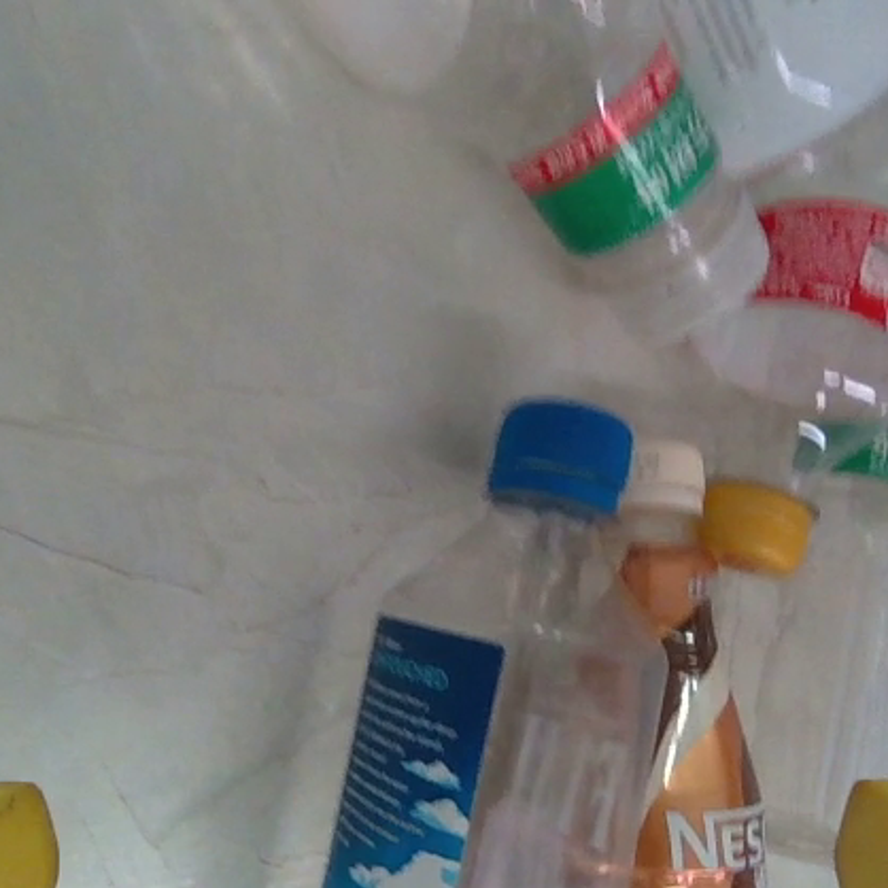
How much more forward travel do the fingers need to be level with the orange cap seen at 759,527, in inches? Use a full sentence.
Measured along the approach axis, the fingertips are short of the orange cap seen at 759,527 by 4.9 inches.
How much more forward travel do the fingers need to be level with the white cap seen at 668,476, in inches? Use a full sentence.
Measured along the approach axis, the fingertips are short of the white cap seen at 668,476 by 4.9 inches.
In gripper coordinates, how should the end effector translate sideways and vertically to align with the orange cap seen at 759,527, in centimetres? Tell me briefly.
Move 8.3 centimetres to the right and 2.6 centimetres down.
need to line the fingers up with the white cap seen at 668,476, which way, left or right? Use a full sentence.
To line up with the white cap seen at 668,476, the gripper must shift right.
